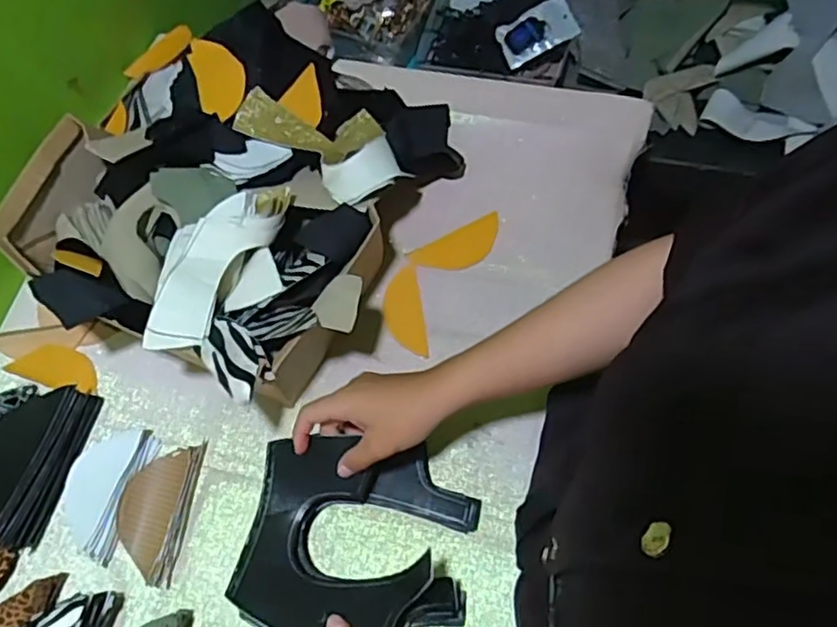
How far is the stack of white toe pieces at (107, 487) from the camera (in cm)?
60.3
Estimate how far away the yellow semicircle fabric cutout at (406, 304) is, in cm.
66.8
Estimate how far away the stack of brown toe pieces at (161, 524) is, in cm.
59.6
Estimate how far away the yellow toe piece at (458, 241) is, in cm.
69.4
